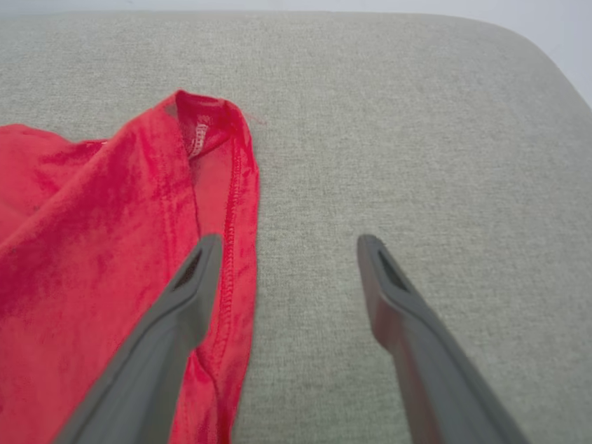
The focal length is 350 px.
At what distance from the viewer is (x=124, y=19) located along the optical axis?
1.001 ft

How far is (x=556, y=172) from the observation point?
0.225 m

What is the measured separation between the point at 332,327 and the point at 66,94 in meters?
0.233

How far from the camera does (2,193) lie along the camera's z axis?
0.553 feet

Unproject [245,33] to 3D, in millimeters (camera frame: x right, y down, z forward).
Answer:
(-43, -161, 292)

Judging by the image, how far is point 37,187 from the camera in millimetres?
172

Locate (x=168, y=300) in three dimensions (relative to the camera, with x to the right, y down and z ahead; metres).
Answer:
(-0.030, 0.018, 0.078)

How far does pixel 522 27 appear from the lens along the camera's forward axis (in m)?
0.512

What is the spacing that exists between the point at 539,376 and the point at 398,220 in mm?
97

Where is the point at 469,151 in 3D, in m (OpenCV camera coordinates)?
(0.112, -0.046, 0.225)

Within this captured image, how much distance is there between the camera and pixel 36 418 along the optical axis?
12.2 cm

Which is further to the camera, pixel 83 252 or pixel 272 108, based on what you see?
pixel 272 108

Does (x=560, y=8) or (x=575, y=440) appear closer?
(x=575, y=440)

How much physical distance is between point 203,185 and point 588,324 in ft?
0.693

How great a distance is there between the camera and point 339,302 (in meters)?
0.163

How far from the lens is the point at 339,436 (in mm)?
136

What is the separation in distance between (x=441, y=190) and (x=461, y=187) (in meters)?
0.014

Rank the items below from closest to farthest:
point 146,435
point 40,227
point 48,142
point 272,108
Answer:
point 146,435 < point 40,227 < point 48,142 < point 272,108

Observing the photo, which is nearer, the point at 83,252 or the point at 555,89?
the point at 83,252

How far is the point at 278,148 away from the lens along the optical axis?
211 millimetres

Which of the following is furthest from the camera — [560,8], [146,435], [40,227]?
[560,8]

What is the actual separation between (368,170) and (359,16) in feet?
0.672

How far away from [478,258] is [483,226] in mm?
22
